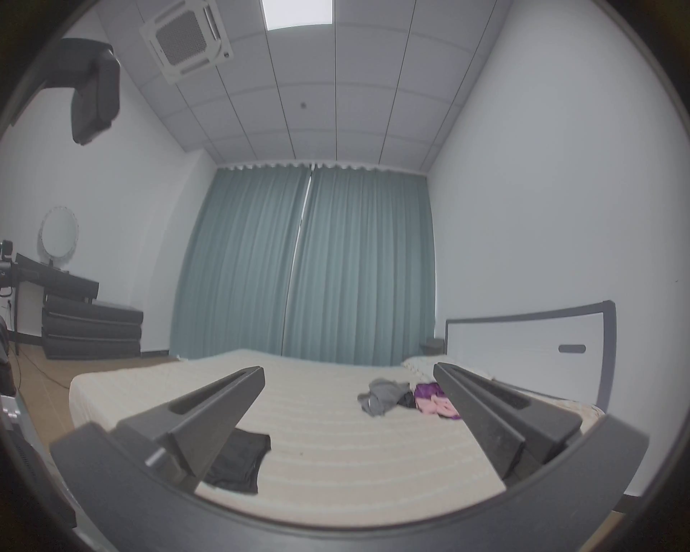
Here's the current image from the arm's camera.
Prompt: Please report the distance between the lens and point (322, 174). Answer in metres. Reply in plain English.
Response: Point (322, 174) sits 2.430 metres from the camera.

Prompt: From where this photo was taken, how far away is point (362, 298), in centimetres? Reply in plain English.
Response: Relative to the camera, point (362, 298) sits at a depth of 204.2 centimetres.

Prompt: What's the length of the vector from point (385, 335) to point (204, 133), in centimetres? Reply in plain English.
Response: The Euclidean distance from point (385, 335) to point (204, 133) measures 351.8 centimetres.

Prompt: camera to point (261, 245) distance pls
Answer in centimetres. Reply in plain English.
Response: Along the camera's viewing axis, point (261, 245) is 215.6 centimetres out.

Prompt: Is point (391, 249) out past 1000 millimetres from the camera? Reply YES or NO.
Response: YES

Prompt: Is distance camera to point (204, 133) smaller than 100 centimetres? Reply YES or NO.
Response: NO

